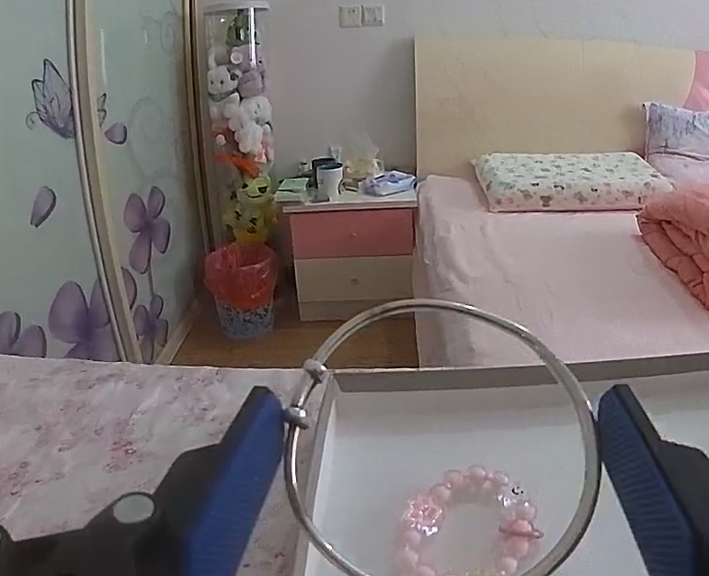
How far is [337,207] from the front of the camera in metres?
1.920

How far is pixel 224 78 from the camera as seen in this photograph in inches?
75.05

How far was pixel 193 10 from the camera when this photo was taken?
1.995 m

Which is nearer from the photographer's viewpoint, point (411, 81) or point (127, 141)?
point (127, 141)

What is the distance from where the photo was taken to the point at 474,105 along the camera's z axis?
6.642ft

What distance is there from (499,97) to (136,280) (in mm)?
1450

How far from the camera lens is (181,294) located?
6.716ft

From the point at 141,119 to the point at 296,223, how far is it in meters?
0.647

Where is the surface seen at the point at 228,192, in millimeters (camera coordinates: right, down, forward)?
(-479, -352, 2074)

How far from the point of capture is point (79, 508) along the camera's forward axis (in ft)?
0.978

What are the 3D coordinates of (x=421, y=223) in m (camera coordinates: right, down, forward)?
(0.215, -0.207, 1.807)

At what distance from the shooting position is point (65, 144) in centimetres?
127.8

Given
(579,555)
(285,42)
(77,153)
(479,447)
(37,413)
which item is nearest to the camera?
(579,555)

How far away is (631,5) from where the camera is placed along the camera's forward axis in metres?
1.883

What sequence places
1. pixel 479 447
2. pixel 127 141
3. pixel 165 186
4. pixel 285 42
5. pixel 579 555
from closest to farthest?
1. pixel 579 555
2. pixel 479 447
3. pixel 127 141
4. pixel 165 186
5. pixel 285 42

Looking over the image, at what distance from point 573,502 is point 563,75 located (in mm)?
2035

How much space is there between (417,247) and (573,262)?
0.609 metres

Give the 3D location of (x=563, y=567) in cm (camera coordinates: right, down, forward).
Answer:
(9.7, 14.0, 24.1)

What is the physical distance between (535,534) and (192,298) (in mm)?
2048

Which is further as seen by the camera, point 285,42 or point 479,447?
point 285,42

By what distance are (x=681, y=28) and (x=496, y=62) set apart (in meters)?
0.858

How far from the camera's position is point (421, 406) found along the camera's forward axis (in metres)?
0.365

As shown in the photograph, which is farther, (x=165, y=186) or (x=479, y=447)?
(x=165, y=186)
